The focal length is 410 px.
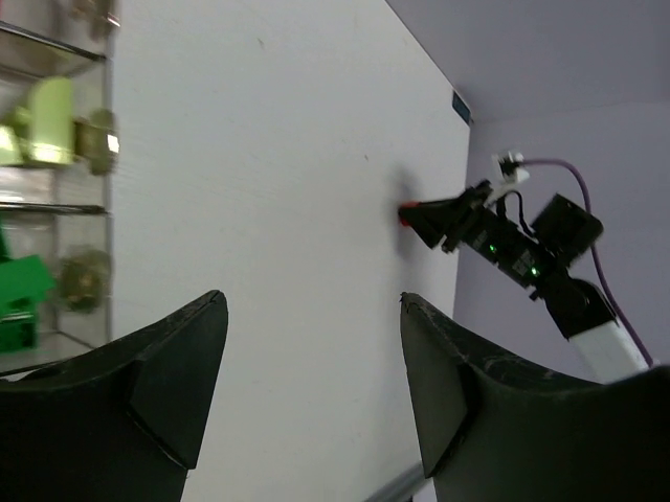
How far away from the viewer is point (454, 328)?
0.105 meters

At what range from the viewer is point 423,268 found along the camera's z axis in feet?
2.320

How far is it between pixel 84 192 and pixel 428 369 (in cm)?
25.5

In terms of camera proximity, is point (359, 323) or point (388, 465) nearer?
point (359, 323)

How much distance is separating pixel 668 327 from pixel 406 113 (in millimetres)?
575

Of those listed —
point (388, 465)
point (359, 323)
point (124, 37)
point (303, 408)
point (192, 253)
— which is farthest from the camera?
point (388, 465)

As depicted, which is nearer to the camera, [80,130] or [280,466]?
[80,130]

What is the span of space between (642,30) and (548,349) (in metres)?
0.542

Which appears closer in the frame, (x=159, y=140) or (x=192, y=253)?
(x=159, y=140)

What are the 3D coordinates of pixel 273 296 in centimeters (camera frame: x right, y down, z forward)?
(-5.4, 4.2, 41.5)

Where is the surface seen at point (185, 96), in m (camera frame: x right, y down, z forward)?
(-0.111, -0.124, 0.320)

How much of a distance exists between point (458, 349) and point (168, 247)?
0.901 feet

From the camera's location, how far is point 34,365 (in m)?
0.248

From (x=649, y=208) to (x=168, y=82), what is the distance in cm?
80.8

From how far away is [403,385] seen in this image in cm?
67.5

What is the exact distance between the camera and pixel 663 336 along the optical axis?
694mm

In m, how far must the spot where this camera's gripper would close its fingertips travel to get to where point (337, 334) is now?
0.372

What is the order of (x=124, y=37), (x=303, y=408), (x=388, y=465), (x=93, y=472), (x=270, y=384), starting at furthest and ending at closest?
(x=388, y=465) → (x=303, y=408) → (x=270, y=384) → (x=124, y=37) → (x=93, y=472)

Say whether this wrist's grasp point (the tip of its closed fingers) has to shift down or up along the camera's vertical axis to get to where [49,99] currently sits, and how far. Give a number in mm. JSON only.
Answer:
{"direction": "up", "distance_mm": 100}

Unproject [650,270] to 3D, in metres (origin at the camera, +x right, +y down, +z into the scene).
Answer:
(0.567, 0.027, 0.712)

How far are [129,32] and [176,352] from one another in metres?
0.273

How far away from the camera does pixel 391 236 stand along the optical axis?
607mm

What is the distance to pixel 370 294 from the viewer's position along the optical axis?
569mm

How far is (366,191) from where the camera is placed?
1.789 ft

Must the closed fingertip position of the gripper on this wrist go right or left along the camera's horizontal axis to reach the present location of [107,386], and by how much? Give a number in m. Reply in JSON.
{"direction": "left", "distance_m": 0.033}

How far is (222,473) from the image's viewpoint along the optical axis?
37.7 cm

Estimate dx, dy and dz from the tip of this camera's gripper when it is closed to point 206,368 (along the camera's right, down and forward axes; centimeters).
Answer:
(-3.2, 1.8, -2.4)
